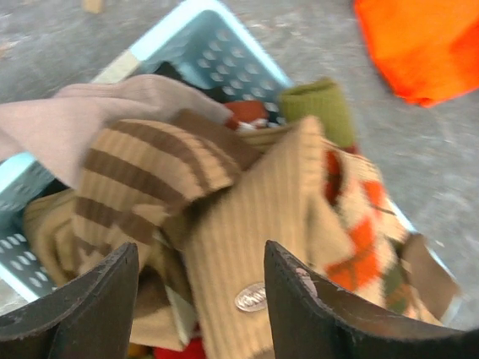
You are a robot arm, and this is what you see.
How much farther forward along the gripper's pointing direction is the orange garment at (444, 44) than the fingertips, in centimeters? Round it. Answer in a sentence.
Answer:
The approach depth from the fingertips to the orange garment at (444, 44) is about 26 cm.
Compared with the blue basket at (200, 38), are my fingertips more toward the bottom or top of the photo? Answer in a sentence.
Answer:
The fingertips are nearer the bottom of the photo than the blue basket at (200, 38).
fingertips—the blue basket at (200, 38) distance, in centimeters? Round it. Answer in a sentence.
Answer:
From the end effector fingertips to the blue basket at (200, 38) it is 18 cm.
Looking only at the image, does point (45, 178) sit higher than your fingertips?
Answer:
Yes.
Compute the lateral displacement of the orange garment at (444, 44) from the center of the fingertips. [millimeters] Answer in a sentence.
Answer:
Measured left/right from the fingertips, the orange garment at (444, 44) sits 236 mm to the right.
